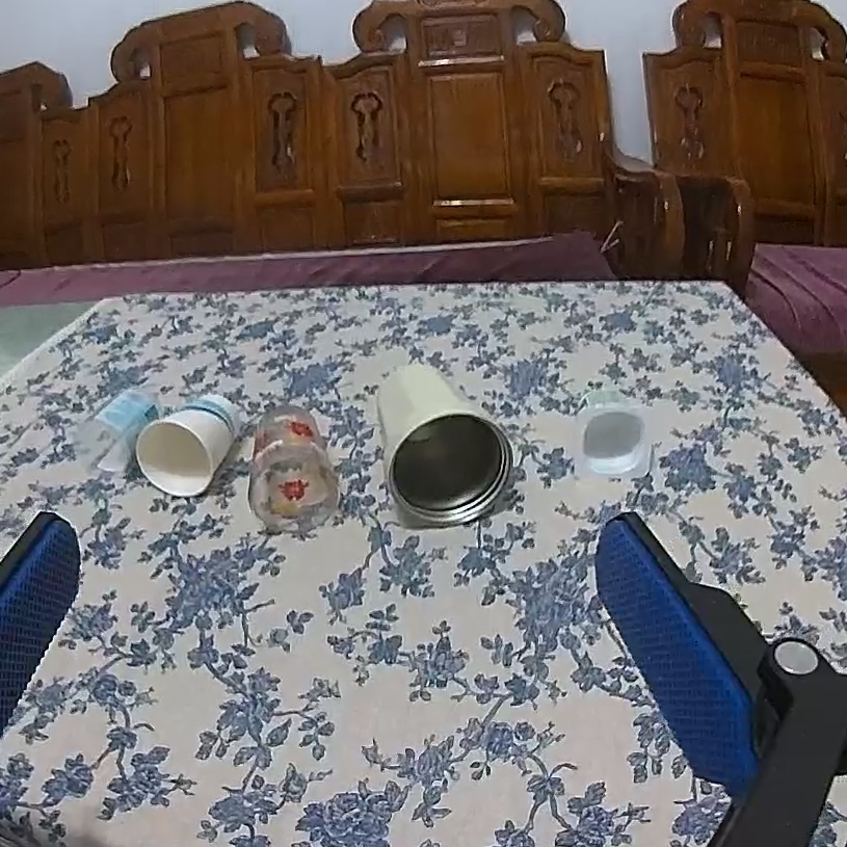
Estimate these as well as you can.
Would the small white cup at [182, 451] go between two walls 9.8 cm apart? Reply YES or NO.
YES
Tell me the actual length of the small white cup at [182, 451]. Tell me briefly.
That's around 9.5 cm.
